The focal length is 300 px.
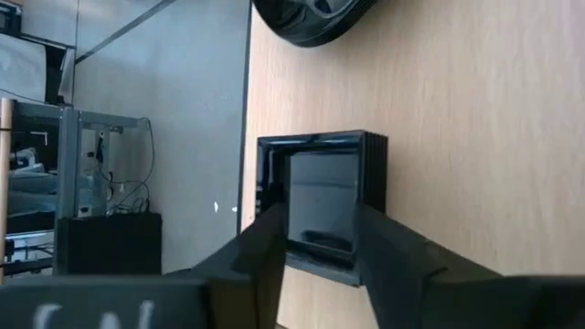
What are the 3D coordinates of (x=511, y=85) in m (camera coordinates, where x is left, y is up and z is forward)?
(-0.087, 0.033, 0.118)

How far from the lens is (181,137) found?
206.9 centimetres

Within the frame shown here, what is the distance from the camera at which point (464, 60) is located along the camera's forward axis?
12.9 centimetres

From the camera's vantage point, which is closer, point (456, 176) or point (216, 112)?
point (456, 176)

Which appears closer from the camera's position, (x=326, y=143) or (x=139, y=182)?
(x=326, y=143)

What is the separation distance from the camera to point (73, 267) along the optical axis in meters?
1.758

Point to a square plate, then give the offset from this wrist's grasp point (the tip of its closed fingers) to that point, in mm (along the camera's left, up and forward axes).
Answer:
(322, 203), offset (-2, 3, 21)

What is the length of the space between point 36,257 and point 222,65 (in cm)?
197.3

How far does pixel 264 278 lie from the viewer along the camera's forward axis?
67 millimetres

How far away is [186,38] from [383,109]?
230.3 centimetres

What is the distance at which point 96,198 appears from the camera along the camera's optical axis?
8.274 feet

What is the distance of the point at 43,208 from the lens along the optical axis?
2083 millimetres

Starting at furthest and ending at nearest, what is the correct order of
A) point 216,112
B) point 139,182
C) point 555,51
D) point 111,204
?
1. point 111,204
2. point 139,182
3. point 216,112
4. point 555,51

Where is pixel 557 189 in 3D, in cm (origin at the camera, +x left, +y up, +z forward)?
(-9.6, -0.8, 10.7)

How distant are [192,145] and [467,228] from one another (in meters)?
1.994

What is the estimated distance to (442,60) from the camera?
0.441ft

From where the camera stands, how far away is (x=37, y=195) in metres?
2.056

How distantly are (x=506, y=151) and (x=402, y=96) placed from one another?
0.051 m
